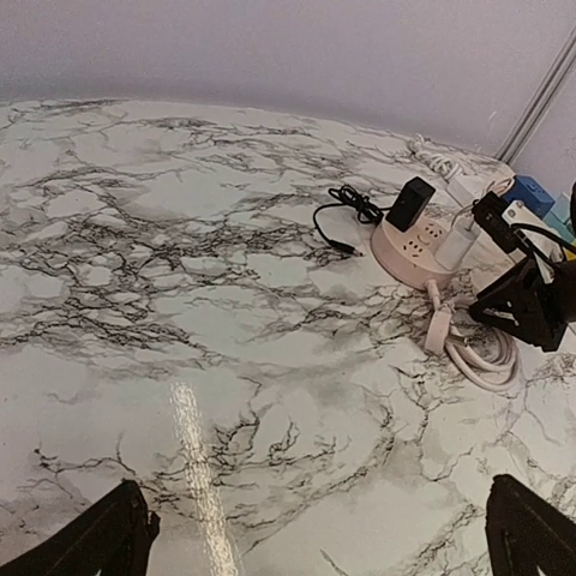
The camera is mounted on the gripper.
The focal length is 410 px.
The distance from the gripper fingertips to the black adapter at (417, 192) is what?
Around 0.354 m, I'd say.

